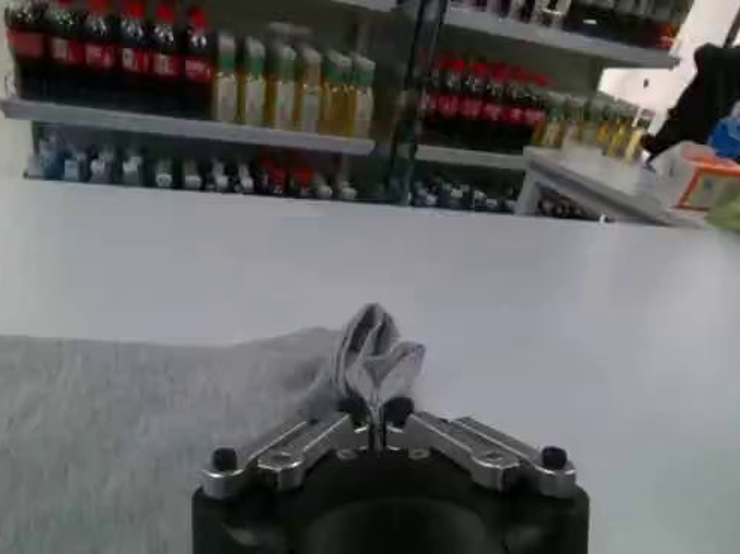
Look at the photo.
farther from viewpoint the point at (175, 494) vs the point at (632, 137) = The point at (632, 137)
the point at (728, 408) or the point at (445, 253) in front = The point at (728, 408)
measured depth of the point at (466, 151) = 145.4 centimeters
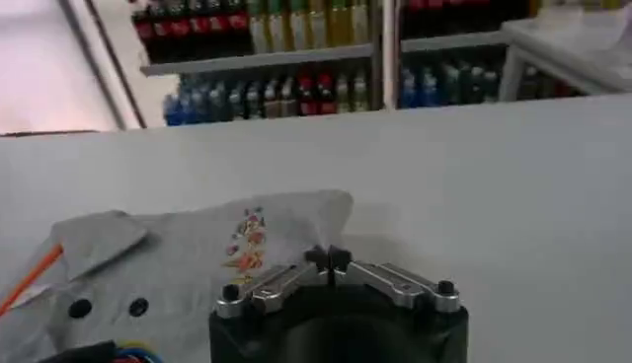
farther from viewpoint the point at (509, 192) vs the point at (570, 242) = The point at (509, 192)
the point at (429, 172) or the point at (56, 303) in front = The point at (56, 303)
measured depth of the point at (537, 227) = 27.4 centimeters
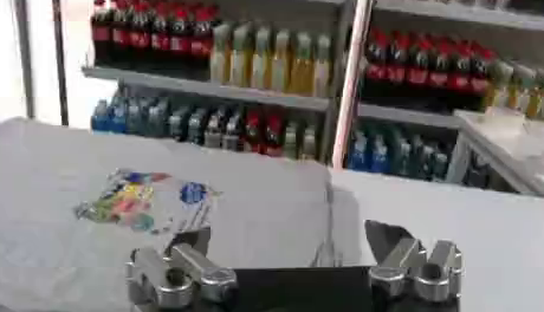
farther from viewpoint the point at (308, 88) vs the point at (134, 200) = The point at (308, 88)
the point at (135, 15) or the point at (311, 203) in front = The point at (311, 203)
measured depth of the point at (431, 222) = 52.4 centimeters
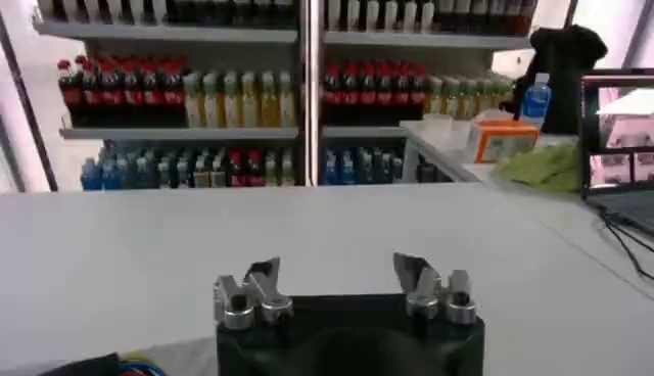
farther from viewpoint the point at (485, 236) vs the point at (637, 191) = The point at (637, 191)
the point at (516, 32) or the point at (561, 132) in front = The point at (561, 132)
measured depth of the point at (299, 183) = 148.1 centimeters
